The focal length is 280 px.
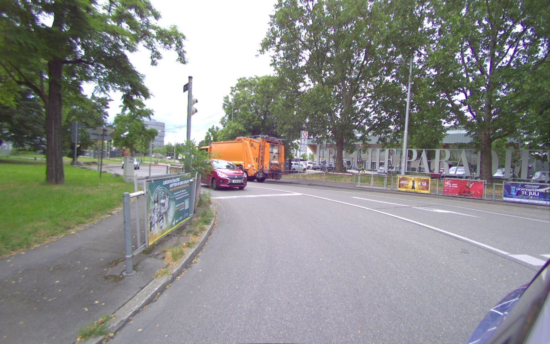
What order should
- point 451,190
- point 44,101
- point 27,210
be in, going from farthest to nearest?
point 451,190 → point 44,101 → point 27,210

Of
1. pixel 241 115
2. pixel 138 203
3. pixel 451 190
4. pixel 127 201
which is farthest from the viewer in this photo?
pixel 241 115

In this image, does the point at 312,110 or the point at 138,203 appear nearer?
the point at 138,203

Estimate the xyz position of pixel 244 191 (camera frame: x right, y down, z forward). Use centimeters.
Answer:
(-123, 101, 1283)

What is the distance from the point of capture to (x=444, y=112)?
21.1 m

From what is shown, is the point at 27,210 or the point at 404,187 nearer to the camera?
the point at 27,210

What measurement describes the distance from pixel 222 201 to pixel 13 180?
25.0 feet

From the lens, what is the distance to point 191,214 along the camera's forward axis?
6.59 metres

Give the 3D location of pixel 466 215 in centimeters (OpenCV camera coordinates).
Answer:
(578, 132, 843)

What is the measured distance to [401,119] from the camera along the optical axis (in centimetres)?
2744

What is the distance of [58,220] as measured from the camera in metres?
5.16

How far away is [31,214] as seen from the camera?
5.17 metres

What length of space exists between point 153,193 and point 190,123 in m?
4.10

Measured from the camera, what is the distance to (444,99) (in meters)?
21.2

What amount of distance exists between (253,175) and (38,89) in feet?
50.5

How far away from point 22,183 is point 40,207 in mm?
5057

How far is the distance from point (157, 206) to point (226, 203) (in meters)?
5.32

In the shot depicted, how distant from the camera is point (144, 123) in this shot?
2299 inches

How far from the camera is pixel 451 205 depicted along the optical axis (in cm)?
1044

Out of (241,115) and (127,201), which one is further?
(241,115)

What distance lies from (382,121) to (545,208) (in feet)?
60.8

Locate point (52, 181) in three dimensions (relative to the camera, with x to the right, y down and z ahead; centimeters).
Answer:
(-768, 44, 999)

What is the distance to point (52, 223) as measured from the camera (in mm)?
5040
